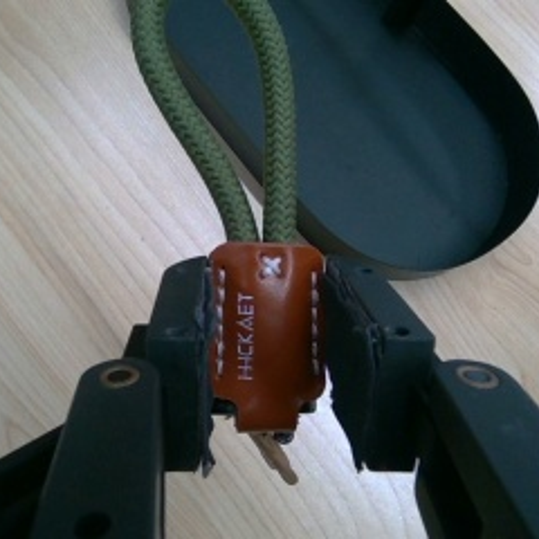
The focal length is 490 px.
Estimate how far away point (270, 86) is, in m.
0.10
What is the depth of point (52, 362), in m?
0.25
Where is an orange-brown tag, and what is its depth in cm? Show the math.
Position in the image: (268, 364)
Endpoints: (267, 243), (267, 430)
Size in the image = 430 − 243 = 187 px
Physical size ≈ 3.7 cm
Distance from the camera = focal length × physical size ÷ size in the image = 490 × 3.7 ÷ 187 = 9.7 cm
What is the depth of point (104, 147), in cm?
27.9
